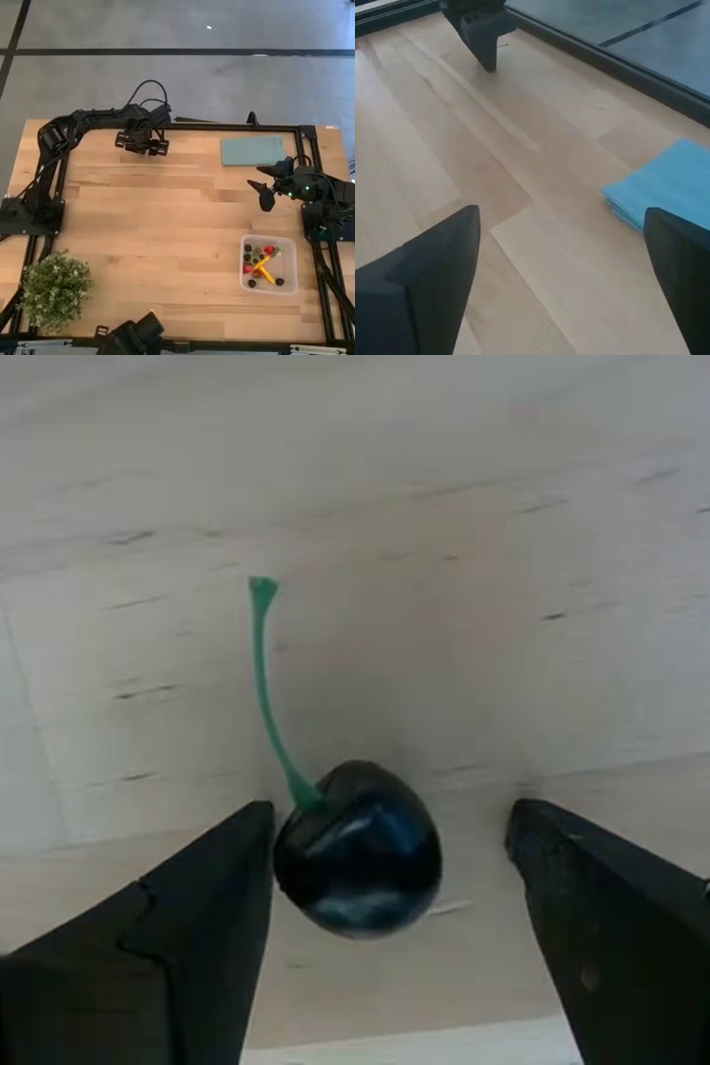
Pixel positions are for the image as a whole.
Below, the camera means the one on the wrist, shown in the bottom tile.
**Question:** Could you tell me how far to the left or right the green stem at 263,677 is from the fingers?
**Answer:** 0.8 in left

